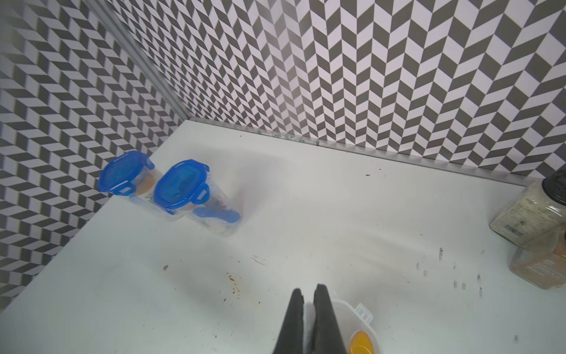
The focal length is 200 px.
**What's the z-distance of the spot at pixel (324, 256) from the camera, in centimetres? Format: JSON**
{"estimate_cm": 34.9}

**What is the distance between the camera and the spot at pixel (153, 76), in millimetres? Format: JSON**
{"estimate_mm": 608}

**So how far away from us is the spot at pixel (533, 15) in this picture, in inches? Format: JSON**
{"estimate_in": 8.7}

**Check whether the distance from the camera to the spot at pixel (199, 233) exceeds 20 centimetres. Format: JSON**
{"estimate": true}

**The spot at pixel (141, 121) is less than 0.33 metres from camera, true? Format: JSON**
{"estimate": false}

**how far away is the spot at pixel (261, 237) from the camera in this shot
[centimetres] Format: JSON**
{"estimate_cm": 39.1}

